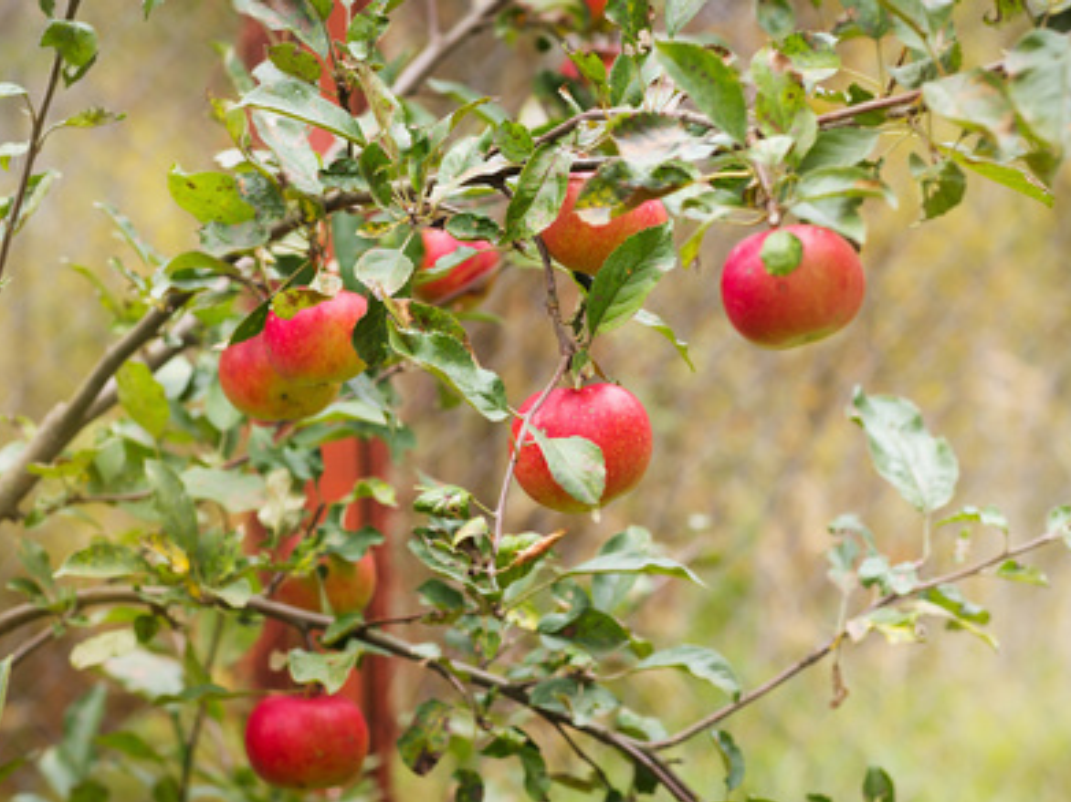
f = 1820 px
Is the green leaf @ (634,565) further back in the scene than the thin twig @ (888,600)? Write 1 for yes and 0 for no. 0
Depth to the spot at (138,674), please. 1301 millimeters, roughly.
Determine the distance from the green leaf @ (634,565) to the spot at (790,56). Close to 273 millimeters.
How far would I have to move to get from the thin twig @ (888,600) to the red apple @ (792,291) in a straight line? That's roughly 318 millimeters.
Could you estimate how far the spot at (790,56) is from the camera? Roughly 851 millimeters from the viewpoint.
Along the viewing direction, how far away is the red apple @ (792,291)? The red apple @ (792,291) sits about 886 millimeters away.
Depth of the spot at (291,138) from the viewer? That's 928 millimeters.
